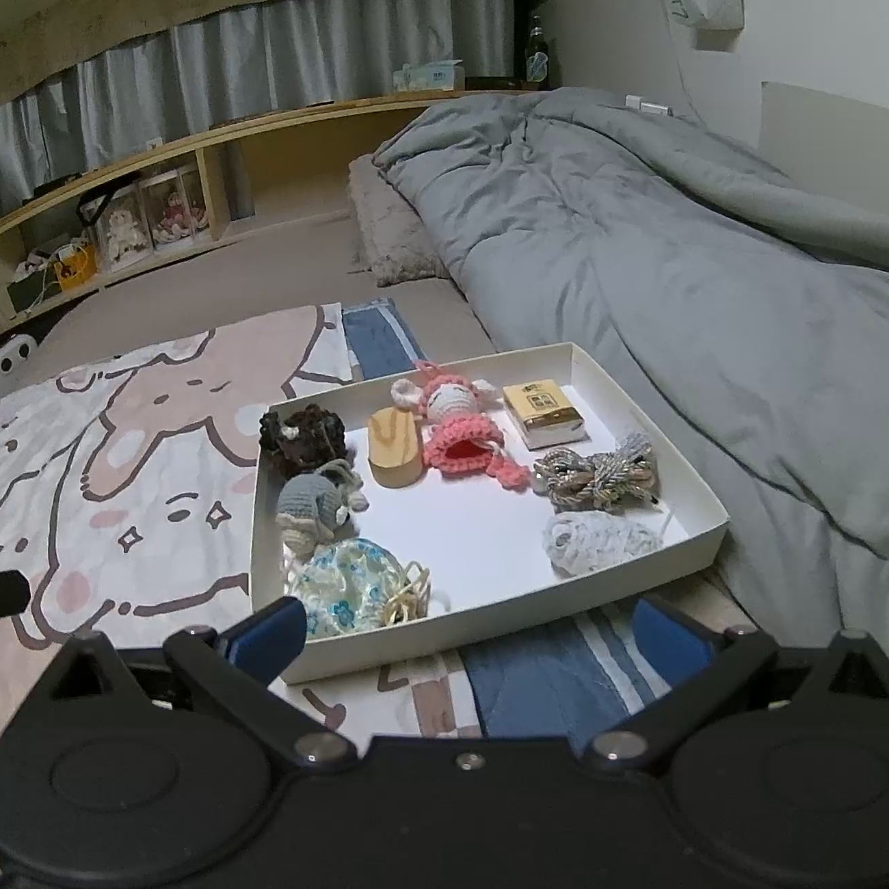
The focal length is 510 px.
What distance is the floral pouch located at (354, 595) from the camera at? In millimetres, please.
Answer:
About 321 mm from the camera.
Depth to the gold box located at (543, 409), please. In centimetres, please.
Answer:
It's 45.5 cm away.
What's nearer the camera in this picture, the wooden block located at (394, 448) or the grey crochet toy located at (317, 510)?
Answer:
The nearer one is the grey crochet toy.
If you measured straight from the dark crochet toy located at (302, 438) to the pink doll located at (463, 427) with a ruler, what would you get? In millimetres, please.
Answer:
That's roughly 131 mm.
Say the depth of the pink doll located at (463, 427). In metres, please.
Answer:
Approximately 0.409 m.
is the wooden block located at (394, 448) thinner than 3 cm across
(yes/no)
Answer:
no
